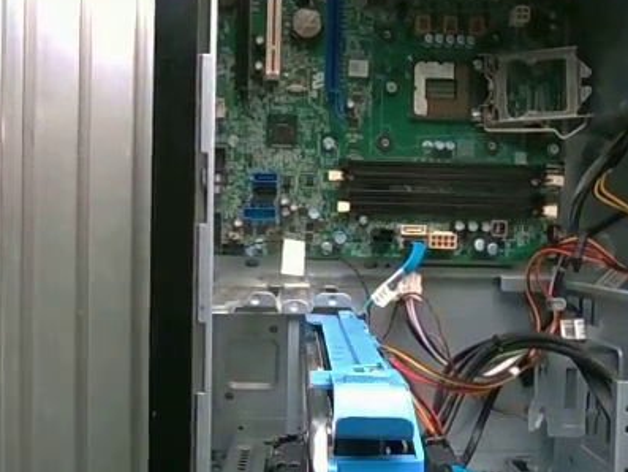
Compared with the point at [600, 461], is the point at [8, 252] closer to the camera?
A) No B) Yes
A)

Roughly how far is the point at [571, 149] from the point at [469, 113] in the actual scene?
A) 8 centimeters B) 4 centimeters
A)

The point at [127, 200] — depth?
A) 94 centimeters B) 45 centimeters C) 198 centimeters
B)

